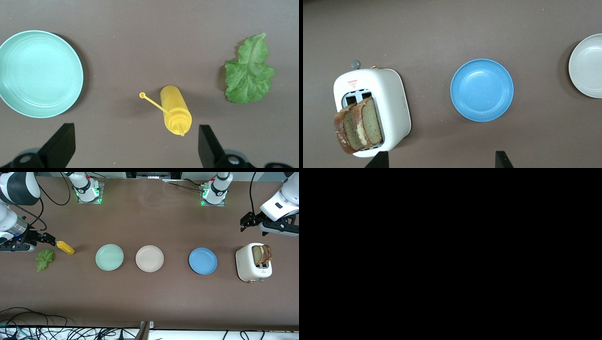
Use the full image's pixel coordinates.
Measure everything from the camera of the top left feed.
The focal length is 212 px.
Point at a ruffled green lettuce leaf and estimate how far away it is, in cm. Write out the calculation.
Position in the image: (250, 71)
Endpoints: (240, 46), (254, 101)
Apparent size = sqrt((254 - 240)^2 + (101 - 46)^2) = 57 px
Real size ≈ 13.8 cm
Distance from the camera = focal length * real size / apparent size = 212 * 13.8 / 57 = 51.3 cm
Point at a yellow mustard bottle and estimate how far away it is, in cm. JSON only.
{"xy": [174, 109], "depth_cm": 36.3}
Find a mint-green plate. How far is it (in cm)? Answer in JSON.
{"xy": [36, 74], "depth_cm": 48.1}
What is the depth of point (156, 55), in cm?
48.5
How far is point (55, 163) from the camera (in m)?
0.12
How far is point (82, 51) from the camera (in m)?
0.48
